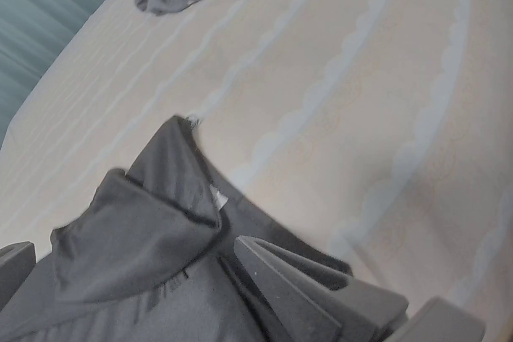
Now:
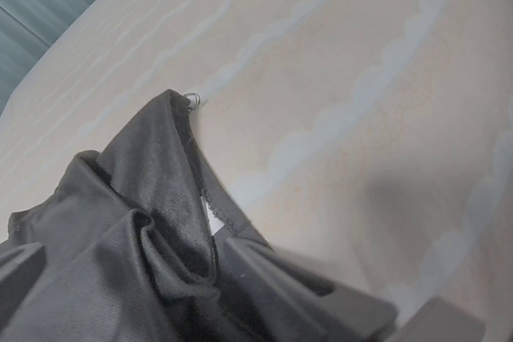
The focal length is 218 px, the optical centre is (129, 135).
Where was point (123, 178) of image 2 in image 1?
[153, 181]
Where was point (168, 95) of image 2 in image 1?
[175, 119]
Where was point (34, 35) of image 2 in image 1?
[24, 66]
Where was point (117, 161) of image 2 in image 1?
[146, 169]
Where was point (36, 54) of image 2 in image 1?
[27, 84]
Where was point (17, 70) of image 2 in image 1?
[11, 102]
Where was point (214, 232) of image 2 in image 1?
[220, 207]
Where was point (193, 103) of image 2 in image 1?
[193, 122]
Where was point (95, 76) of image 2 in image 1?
[102, 104]
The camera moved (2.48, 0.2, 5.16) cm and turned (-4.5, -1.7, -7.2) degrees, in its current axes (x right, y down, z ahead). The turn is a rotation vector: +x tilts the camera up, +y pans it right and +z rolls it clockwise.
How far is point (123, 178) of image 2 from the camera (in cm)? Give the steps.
Match in image 1: (153, 181)
Lens distortion: small
With the camera's turn undone = (153, 181) rotated by (4.5, 1.7, 7.2) degrees = (154, 167)
Disparity in x = 154 − 123 = 31 px
Pixels from centre = 154 − 129 = 25 px
Depth = (focal length × move right − pixels from centre × move ahead) ÷ disparity = (218 × 2.48 − 25 × 5.16) ÷ 31 = (540.64 − 129) ÷ 31 = 411.64 ÷ 31 = 13.3 cm
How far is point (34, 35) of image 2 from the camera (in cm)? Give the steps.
Match in image 1: (24, 66)
Lens distortion: too large to triangulate
Depth ≈ 142.5 cm
